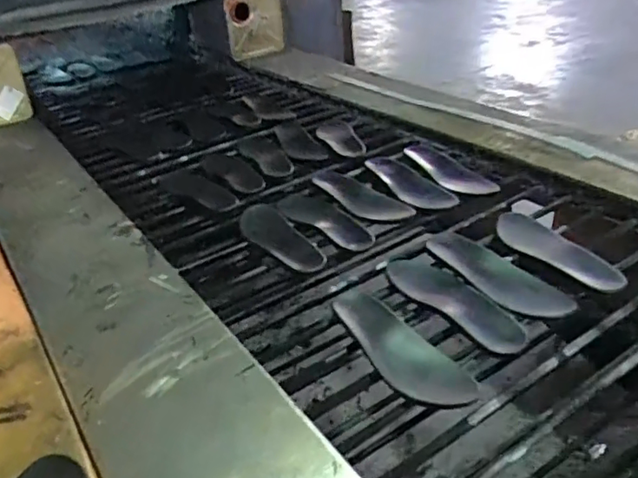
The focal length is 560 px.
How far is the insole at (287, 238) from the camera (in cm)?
107.4
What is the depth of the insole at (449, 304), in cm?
87.2
